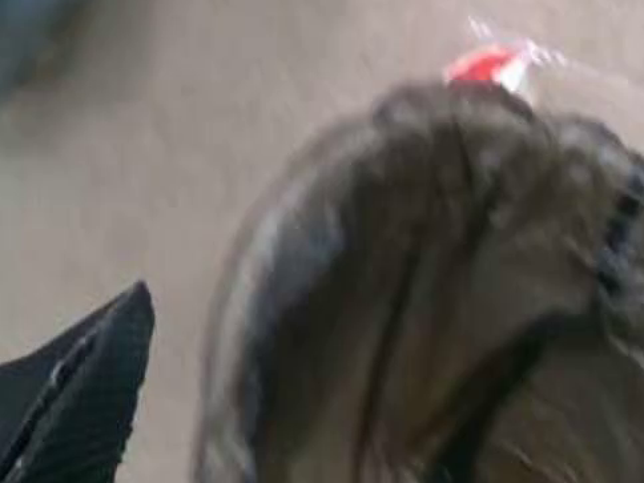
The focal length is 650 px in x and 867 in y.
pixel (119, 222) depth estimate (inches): 21.7
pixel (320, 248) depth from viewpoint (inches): 9.4
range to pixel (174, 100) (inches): 24.9
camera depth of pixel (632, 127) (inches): 28.5
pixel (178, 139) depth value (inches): 24.0
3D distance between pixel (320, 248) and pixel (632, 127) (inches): 24.0
